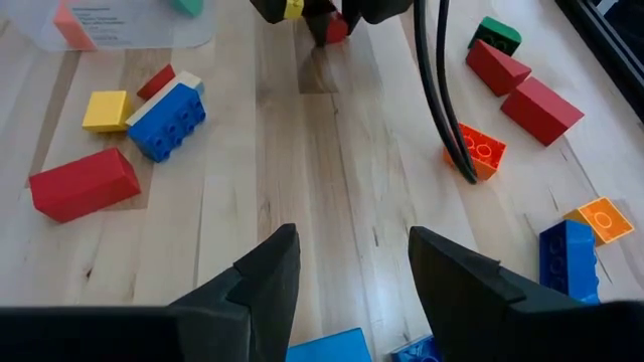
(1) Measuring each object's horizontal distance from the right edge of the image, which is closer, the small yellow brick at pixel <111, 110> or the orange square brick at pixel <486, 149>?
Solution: The orange square brick.
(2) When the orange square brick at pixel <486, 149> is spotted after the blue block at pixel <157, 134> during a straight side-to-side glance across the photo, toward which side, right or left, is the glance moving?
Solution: Right.
